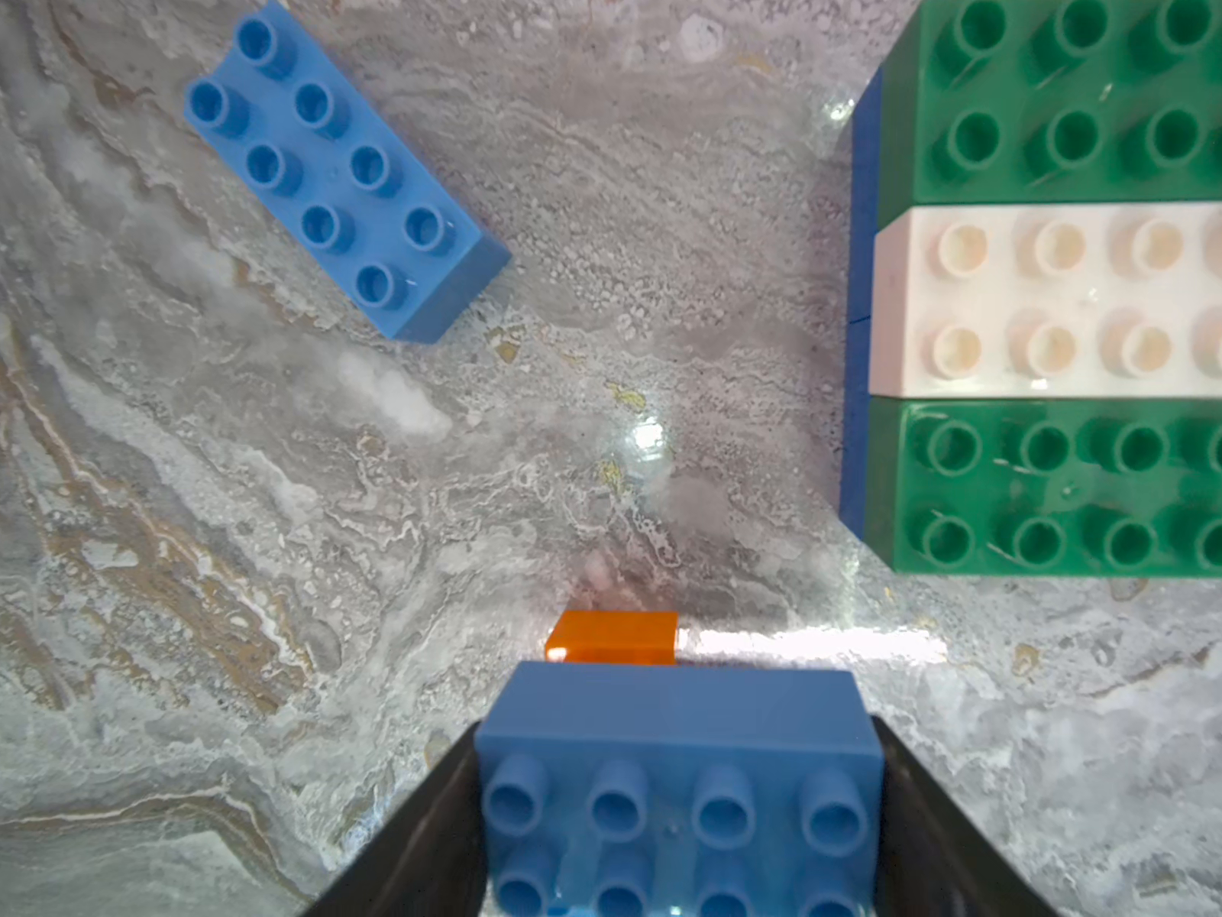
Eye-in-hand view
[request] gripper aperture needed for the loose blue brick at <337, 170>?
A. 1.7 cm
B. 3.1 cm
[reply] B. 3.1 cm
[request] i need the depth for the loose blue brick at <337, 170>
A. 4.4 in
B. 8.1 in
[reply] A. 4.4 in
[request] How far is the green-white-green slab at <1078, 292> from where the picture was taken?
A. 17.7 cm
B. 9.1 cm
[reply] B. 9.1 cm
